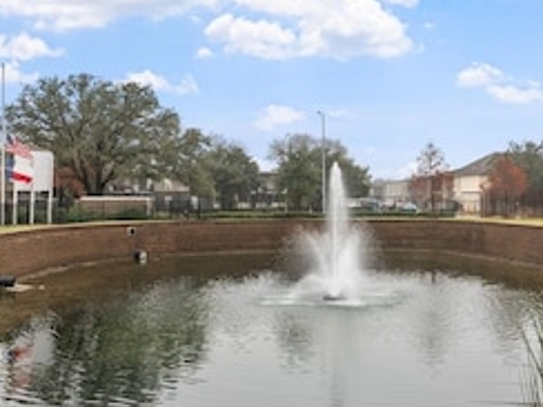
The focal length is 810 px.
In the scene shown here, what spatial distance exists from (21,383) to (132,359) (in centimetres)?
242

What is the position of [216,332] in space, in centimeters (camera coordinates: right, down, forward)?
(-121, 290, 1835)

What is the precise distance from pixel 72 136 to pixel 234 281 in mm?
32127

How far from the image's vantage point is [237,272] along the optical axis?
3423 cm

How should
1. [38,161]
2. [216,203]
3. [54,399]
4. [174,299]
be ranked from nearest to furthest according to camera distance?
[54,399], [174,299], [38,161], [216,203]

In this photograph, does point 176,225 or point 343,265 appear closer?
point 343,265

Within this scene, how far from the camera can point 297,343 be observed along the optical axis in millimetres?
16793

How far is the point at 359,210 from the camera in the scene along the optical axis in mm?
62682

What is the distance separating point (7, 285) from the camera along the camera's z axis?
25549 millimetres

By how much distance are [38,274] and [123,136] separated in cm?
2929

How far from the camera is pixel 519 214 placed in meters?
51.8

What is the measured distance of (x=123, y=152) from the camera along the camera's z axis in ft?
193

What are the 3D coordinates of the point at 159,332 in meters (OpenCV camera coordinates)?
(-2.50, 2.88, 18.28)

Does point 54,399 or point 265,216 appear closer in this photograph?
point 54,399

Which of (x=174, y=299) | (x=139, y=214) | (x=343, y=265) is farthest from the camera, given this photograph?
(x=139, y=214)

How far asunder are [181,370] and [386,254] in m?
30.9

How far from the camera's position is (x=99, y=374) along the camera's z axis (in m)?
13.9

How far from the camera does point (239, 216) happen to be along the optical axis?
177 feet

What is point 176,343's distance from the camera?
16.9 meters

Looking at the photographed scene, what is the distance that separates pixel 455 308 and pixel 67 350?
10.9 metres

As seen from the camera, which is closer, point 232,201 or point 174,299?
point 174,299

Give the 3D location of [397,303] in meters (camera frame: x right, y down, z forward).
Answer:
(3.62, 2.89, 23.28)

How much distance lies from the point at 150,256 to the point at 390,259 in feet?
40.7
